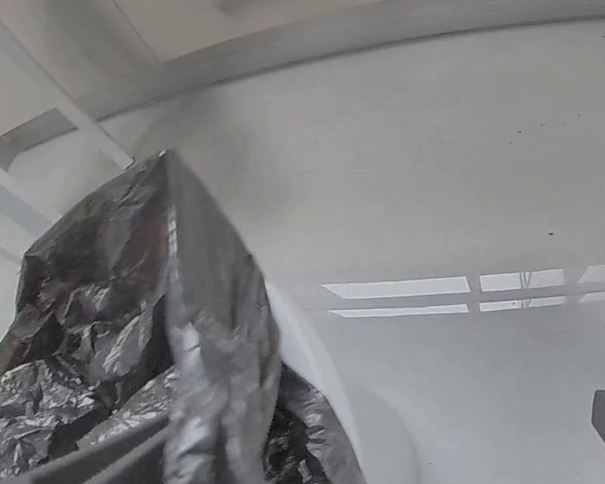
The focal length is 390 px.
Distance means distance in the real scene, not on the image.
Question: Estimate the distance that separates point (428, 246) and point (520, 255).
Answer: About 9.7 centimeters.

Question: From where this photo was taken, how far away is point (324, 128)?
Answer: I'd estimate 56.2 centimeters.

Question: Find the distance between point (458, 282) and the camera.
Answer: I'd say 36.7 centimeters.

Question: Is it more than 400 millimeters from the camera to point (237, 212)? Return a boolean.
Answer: True

